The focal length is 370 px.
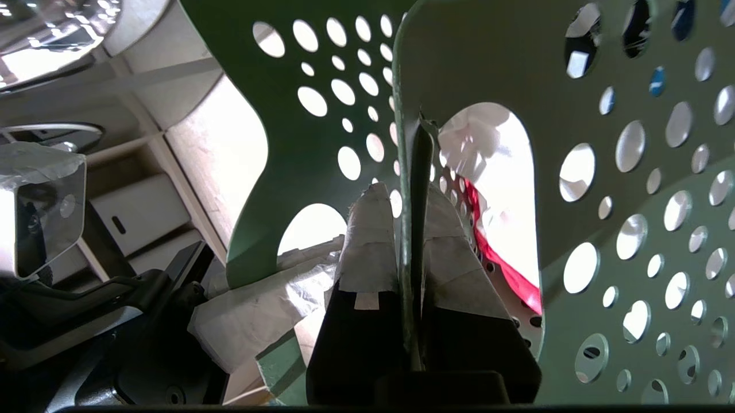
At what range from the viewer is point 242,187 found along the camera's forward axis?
129.2cm

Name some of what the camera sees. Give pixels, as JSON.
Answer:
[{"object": "clothes", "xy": [505, 269]}]

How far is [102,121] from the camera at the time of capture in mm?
860

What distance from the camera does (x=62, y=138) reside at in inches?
33.18
